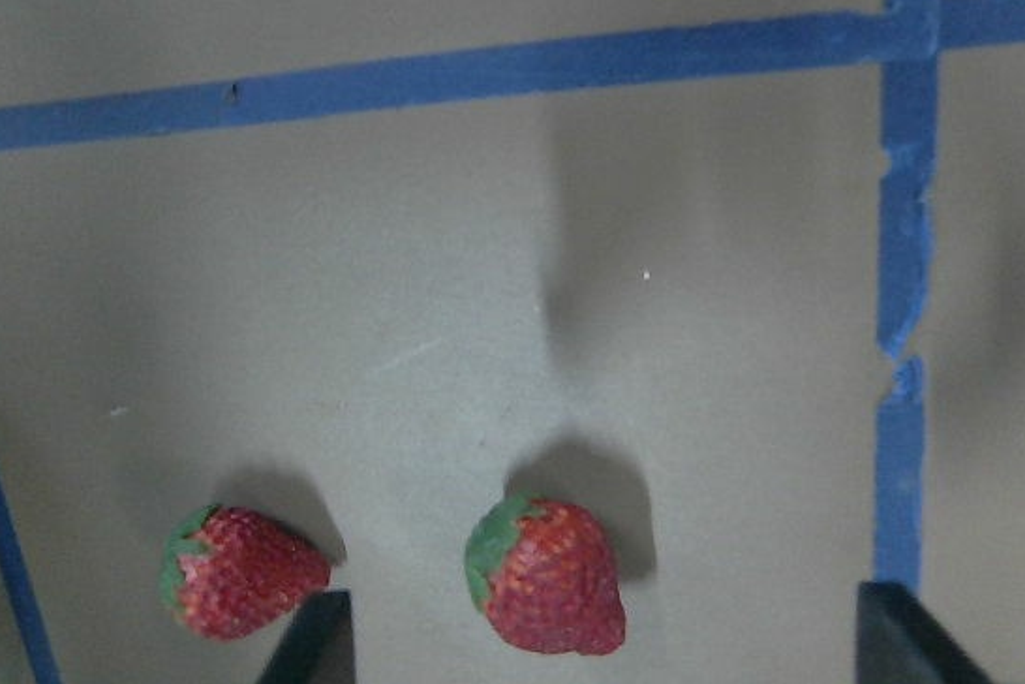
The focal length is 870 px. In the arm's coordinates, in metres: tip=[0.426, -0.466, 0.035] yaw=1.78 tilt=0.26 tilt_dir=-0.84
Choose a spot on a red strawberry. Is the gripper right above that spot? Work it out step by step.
Red strawberry: at (541, 575)
Going straight down, the gripper lands at: (627, 516)
Gap right in the image ~ -0.015 m
Gap up in the image ~ -0.004 m
Image right, in the arm's axes = (cos(yaw), sin(yaw)) = (cos(1.78), sin(1.78)) = (-0.208, 0.978)
Image up, in the arm's axes = (-sin(yaw), cos(yaw)) = (-0.978, -0.208)
Move = gap right * image right + gap up * image up = -0.015 * (-0.208, 0.978) + (-0.004) * (-0.978, -0.208) = (0.007, -0.014) m
Target = tip + move = (0.426, -0.466) + (0.007, -0.014) = (0.433, -0.480) m
Length of the move = sqrt(0.007**2 + (-0.014)**2) = 0.016 m
Lined up (within 0.02 m)? 0.016 < 0.02, so yes
